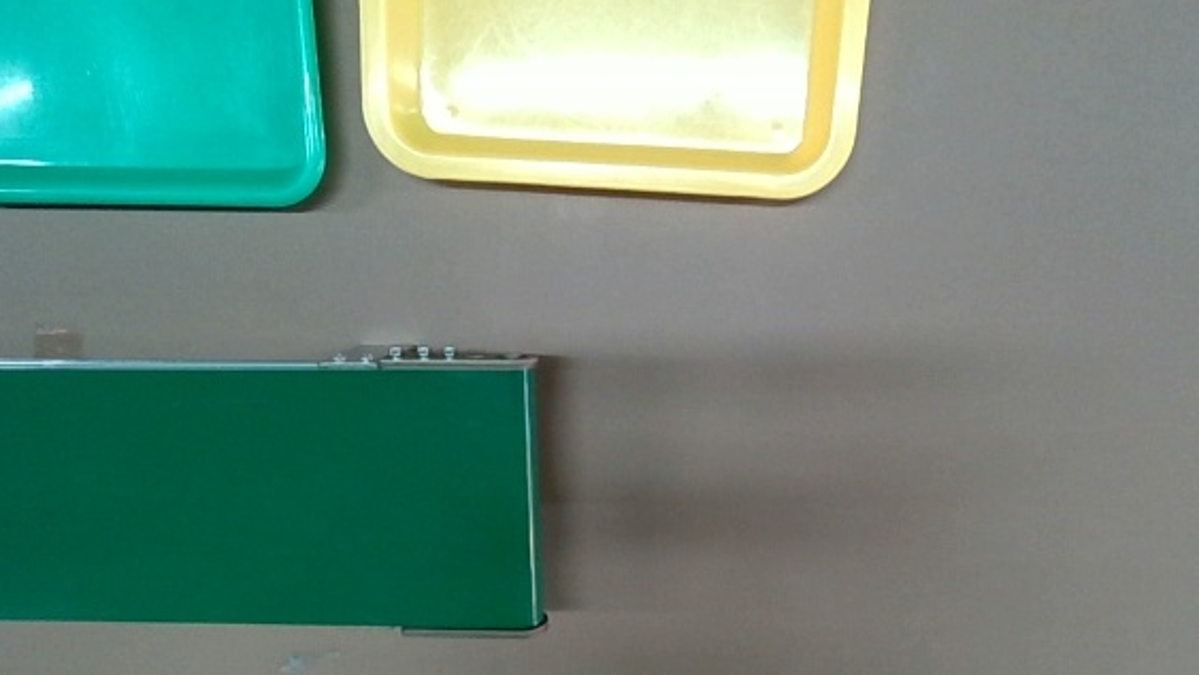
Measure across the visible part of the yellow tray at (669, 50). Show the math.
True span ≈ 26.6 cm
Edge pixels: (363, 52), (863, 52)
Apparent span = 863 - 363 = 500 px
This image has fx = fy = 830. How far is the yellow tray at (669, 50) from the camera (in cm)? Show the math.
Depth = focal length · true span / apparent span = 830 · 26.6 / 500 = 44.2 cm
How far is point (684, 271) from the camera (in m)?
0.49
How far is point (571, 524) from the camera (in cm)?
52.5
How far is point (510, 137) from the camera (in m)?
0.47
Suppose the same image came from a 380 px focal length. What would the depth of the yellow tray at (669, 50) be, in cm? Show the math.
Depth = focal length · true span / apparent span = 380 · 26.6 / 500 = 20.2 cm
